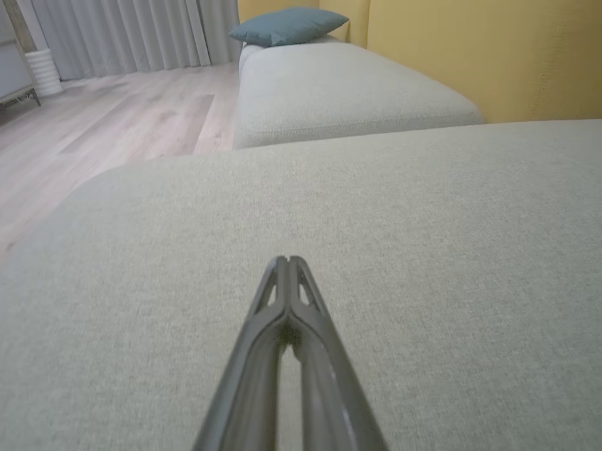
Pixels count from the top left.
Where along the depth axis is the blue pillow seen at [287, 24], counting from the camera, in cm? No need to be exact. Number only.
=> 155
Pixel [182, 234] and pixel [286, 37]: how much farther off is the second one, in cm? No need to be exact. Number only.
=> 121
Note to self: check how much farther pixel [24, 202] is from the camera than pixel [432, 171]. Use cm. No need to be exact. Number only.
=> 77
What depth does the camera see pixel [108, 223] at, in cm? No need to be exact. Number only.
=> 32
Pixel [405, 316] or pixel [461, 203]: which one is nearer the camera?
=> pixel [405, 316]
